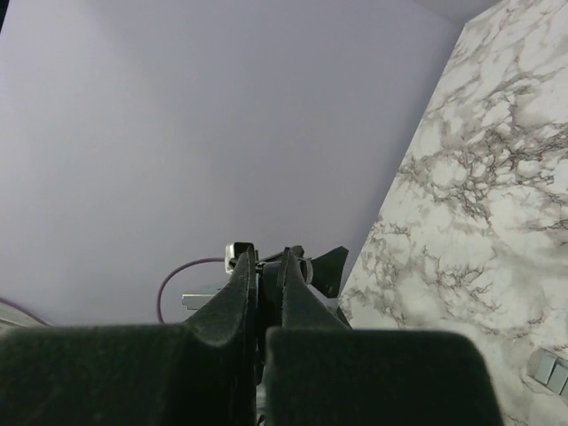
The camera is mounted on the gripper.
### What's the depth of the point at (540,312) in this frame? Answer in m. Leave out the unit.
0.343

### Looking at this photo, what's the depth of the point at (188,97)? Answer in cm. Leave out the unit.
77.6

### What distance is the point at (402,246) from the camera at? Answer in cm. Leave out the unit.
65.5

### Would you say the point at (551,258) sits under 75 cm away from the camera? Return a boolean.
True

